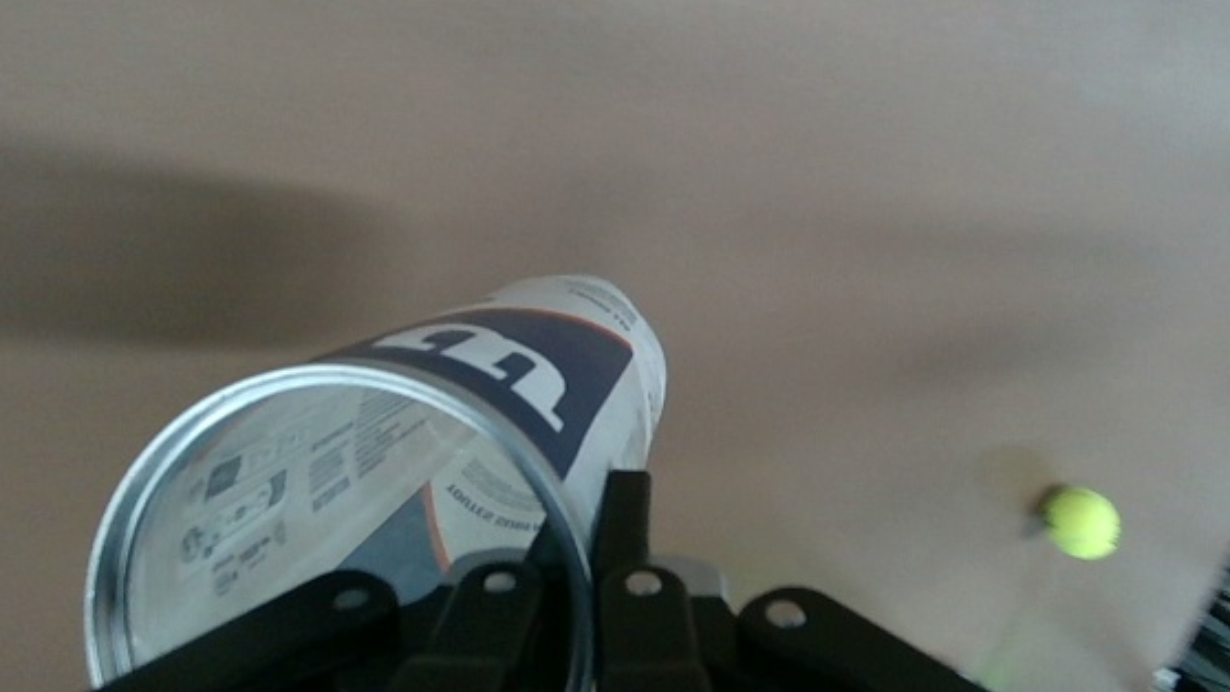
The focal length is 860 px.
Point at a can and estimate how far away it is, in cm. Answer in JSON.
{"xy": [419, 450], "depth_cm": 21.8}
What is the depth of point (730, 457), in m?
0.59
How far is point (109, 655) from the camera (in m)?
0.14
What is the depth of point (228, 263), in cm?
36.8
